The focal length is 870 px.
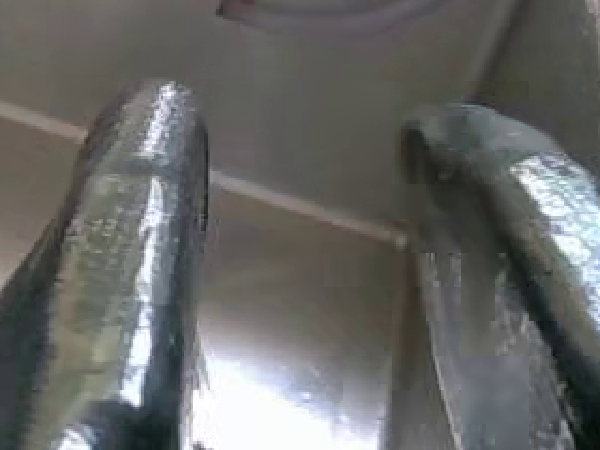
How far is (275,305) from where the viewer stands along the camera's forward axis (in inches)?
18.20

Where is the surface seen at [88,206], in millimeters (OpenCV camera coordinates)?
(-17, -1, 67)

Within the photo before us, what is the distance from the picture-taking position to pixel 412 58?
1.444 feet

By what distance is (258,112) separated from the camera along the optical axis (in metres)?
0.48

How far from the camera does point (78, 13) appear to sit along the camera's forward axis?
46.3cm

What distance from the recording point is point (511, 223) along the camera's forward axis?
0.237ft

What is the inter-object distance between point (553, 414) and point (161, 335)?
0.03 metres

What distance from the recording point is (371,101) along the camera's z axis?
18.18 inches

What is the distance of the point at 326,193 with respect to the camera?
1.660ft

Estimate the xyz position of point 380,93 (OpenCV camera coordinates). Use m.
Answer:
(0.041, -0.070, 0.457)

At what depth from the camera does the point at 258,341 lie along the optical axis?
0.44 metres

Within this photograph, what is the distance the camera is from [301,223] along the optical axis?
0.51 m

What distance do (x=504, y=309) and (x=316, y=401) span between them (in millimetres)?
364

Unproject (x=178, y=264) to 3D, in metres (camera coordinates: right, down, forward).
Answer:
(-0.009, 0.003, 0.067)
